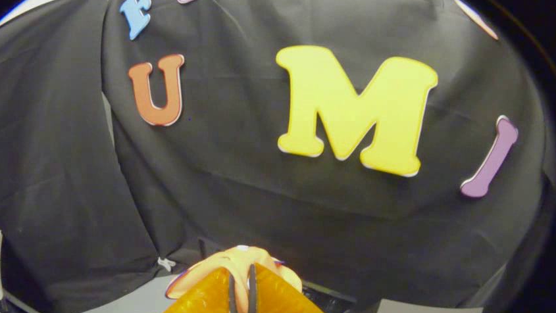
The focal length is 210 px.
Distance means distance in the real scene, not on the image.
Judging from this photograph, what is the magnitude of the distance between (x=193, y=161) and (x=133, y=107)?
0.416 metres

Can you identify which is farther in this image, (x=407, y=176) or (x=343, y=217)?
(x=343, y=217)

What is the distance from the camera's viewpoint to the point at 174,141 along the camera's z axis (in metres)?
0.757

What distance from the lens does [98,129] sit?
70.5 cm

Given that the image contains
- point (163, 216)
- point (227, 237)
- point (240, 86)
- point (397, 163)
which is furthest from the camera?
point (163, 216)

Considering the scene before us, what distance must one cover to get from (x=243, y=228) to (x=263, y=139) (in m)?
0.450

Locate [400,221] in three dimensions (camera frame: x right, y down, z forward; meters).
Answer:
(0.369, 0.200, 0.517)

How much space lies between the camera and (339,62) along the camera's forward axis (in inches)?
16.95

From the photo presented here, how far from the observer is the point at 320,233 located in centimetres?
64.9

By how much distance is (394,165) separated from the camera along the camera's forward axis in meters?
0.473

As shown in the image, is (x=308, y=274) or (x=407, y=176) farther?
(x=308, y=274)

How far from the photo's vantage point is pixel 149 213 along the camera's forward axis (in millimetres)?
988

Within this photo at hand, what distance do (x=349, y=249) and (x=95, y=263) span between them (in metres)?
1.370

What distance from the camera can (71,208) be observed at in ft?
2.060

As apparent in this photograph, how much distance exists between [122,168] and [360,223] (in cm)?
108.7

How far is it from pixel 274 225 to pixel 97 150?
0.882 meters

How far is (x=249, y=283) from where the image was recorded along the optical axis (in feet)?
0.328

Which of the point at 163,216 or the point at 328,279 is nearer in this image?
the point at 328,279

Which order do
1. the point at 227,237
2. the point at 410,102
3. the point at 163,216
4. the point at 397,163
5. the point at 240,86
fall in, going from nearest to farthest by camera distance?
the point at 410,102 < the point at 397,163 < the point at 240,86 < the point at 227,237 < the point at 163,216

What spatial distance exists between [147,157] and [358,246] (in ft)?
3.101

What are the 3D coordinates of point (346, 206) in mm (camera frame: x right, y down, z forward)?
(203, 160, 578)

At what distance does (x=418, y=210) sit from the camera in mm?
481

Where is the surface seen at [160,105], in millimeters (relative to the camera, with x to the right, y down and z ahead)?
(-430, -238, 696)
